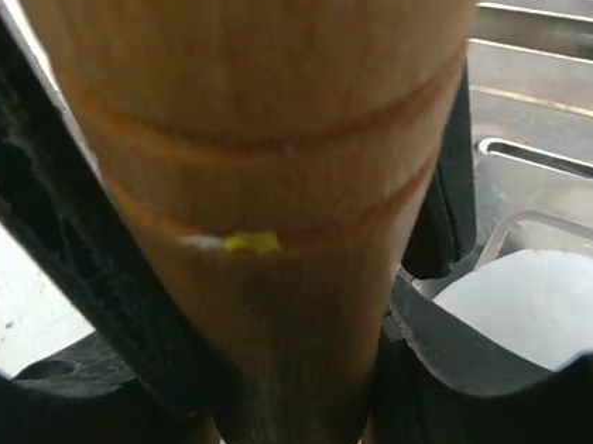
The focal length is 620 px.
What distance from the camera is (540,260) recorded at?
7.47 inches

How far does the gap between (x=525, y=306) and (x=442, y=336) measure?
10.8 cm

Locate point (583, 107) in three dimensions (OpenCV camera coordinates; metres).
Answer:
(0.100, -0.040, 0.209)

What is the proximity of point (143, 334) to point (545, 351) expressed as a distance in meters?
0.144

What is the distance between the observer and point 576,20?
22.8 cm

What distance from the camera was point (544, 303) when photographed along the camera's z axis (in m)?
0.183

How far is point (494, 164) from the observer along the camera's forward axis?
0.212 meters

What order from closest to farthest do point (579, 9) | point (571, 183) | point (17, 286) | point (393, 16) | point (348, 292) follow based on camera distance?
1. point (393, 16)
2. point (348, 292)
3. point (571, 183)
4. point (579, 9)
5. point (17, 286)

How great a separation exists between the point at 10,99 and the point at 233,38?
0.018 meters

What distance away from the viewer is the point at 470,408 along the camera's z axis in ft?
0.185

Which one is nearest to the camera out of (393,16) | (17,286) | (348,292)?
(393,16)

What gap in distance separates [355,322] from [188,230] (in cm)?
2.5

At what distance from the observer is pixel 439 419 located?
0.222 feet

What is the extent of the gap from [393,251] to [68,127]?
34 mm

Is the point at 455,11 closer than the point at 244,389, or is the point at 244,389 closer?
the point at 455,11

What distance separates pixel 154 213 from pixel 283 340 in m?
0.022

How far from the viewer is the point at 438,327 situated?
92 mm

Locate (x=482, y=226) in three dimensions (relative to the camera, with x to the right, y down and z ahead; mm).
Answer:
(62, 1, 203)

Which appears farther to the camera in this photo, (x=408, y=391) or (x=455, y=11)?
(x=408, y=391)

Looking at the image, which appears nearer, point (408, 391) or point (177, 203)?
point (177, 203)

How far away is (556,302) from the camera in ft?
0.598

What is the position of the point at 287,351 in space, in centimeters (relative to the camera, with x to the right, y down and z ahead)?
(-0.1, 1.4, 7.0)

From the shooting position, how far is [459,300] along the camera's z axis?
0.193m
